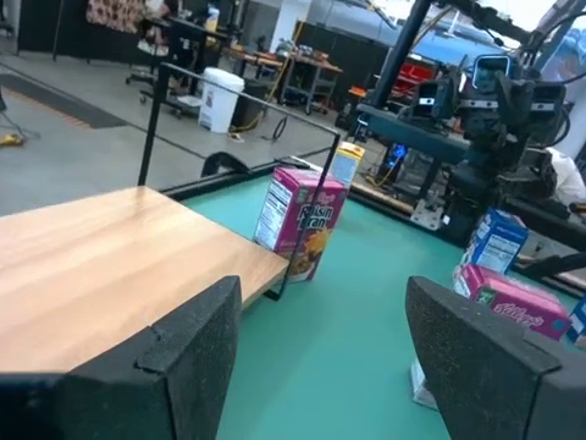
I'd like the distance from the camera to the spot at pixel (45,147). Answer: Approximately 2.63 metres.
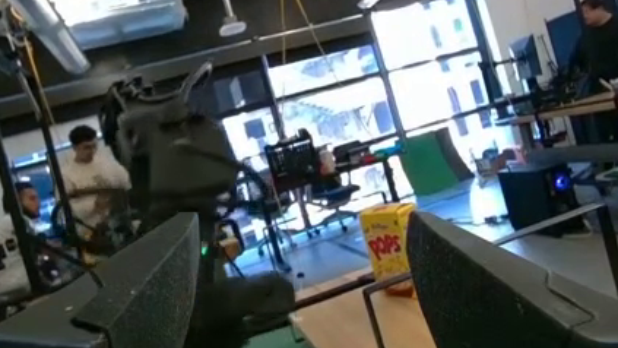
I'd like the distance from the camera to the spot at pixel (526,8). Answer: Approximately 4.70 metres.
